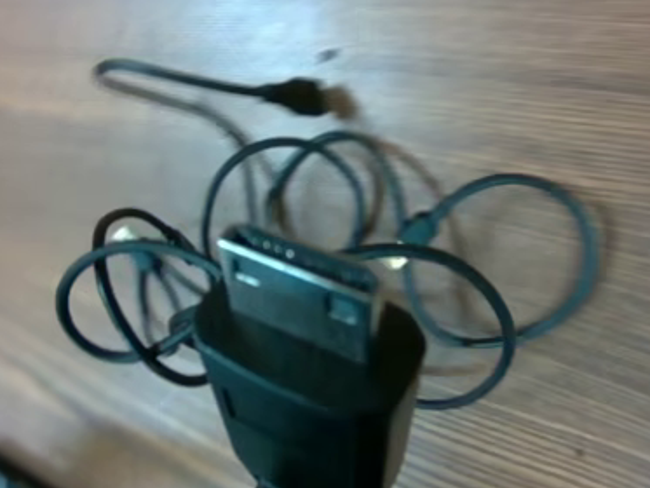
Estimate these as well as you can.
Q: How far off is pixel (330, 297) from whoever took this picture?
A: The camera is 5.9 centimeters from pixel (330, 297).
Q: Between pixel (204, 436) and pixel (349, 21), which is further from where the shot was taken?
A: Pixel (204, 436), it's more distant.
Q: What distance is pixel (229, 215) from the camera at?
A: I'd say 38.9 centimeters.
Q: Estimate, in the real 3D scene, the distance from pixel (295, 328) to pixel (58, 394).
A: Around 53.1 centimeters, point to point.
Q: Depth to pixel (264, 321), please.
A: Roughly 6.6 centimeters.
